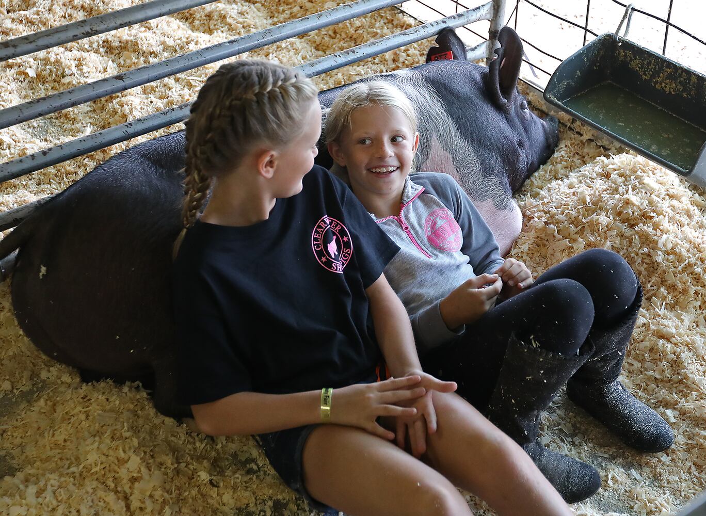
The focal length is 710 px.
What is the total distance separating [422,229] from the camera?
1.68m

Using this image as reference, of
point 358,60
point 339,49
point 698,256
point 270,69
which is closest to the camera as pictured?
point 270,69

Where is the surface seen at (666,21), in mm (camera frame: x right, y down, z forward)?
(972, -733, 2203)

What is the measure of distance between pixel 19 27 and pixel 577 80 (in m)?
2.54

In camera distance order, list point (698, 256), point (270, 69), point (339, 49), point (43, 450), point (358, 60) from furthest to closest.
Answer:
point (339, 49), point (358, 60), point (698, 256), point (43, 450), point (270, 69)

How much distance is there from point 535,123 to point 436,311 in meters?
1.33

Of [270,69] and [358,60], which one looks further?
[358,60]

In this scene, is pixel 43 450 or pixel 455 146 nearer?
pixel 43 450

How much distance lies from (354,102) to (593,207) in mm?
912

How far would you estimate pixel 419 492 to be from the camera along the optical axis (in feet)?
3.85

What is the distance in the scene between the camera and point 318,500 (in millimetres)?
1328

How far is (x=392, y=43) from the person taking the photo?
2494 millimetres

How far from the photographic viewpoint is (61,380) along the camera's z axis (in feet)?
5.96

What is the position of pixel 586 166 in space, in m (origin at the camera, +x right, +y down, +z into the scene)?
(0.79, -0.31, 2.41)

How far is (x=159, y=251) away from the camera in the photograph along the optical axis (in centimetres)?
160

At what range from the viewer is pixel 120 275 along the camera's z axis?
161cm

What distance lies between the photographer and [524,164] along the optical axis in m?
2.46

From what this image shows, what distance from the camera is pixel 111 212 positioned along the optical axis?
5.33 feet

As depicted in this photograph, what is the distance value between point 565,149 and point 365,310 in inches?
61.2

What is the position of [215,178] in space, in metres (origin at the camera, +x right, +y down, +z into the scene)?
(-0.26, -0.15, 1.32)

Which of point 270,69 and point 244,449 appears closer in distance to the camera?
point 270,69

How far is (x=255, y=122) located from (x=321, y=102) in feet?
2.63

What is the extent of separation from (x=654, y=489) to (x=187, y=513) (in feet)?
3.43
